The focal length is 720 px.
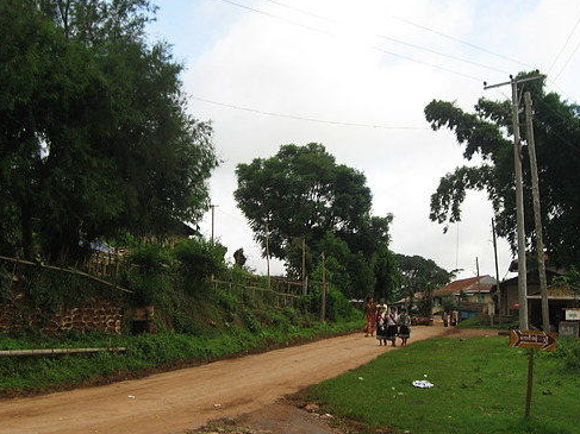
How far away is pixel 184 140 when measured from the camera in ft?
80.1

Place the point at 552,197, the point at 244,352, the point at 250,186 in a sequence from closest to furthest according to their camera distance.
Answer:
the point at 244,352 → the point at 552,197 → the point at 250,186

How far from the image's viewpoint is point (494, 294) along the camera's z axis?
76518 mm

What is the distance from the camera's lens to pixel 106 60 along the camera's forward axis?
20356mm

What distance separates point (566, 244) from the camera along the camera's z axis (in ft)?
154

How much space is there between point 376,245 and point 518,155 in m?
33.5

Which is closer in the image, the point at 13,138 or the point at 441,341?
the point at 13,138

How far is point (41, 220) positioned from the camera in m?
20.8

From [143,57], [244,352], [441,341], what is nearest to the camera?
[143,57]

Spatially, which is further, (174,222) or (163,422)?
(174,222)

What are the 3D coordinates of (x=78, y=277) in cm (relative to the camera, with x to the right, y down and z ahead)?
(-648, 185, 2230)

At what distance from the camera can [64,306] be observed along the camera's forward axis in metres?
21.6

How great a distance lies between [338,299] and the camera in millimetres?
48264

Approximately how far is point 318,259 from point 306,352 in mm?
27634

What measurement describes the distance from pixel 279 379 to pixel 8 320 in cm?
739

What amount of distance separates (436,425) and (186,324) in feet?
50.4

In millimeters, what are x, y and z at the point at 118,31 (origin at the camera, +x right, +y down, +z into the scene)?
(-5480, -5938, 23090)

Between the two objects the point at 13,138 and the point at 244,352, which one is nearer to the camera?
the point at 13,138

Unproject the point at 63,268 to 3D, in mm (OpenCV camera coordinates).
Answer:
(-6727, 1519, 21674)

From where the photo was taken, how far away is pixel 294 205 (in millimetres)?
63212

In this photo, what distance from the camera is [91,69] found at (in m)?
19.4

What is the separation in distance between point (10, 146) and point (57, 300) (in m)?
4.87

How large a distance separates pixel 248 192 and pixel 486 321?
23.2 meters
